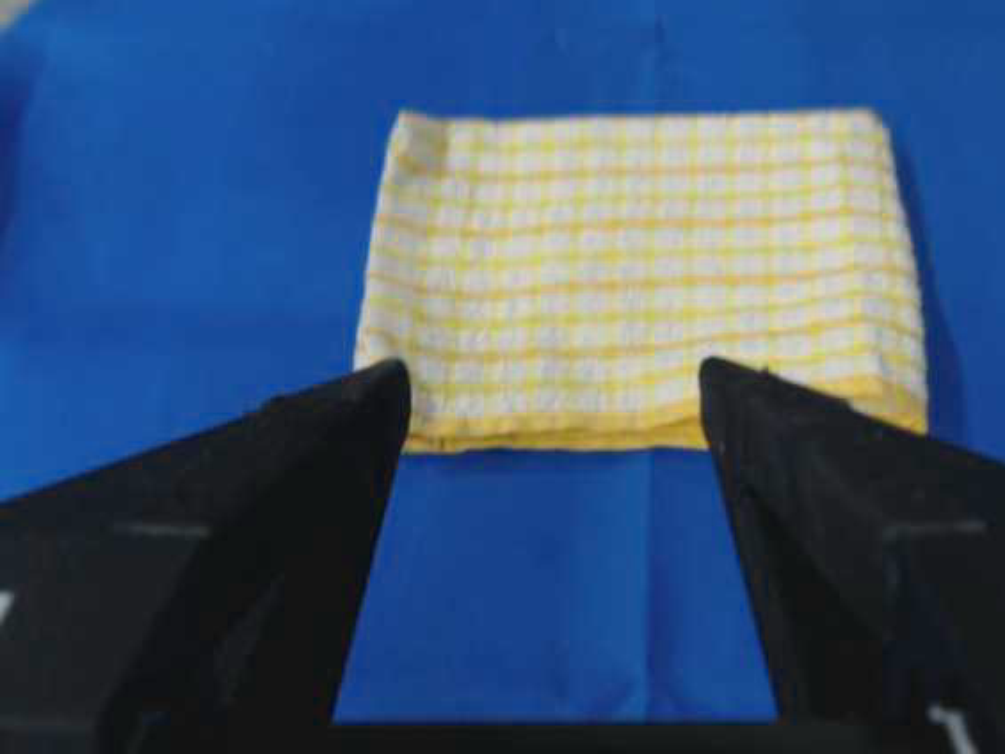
Query: What is the depth value of the towel?
(A) 656 millimeters (B) 394 millimeters
Result: B
Query: Would the towel make it through a 280 millimeters-wide passage?
(A) No (B) Yes
Result: B
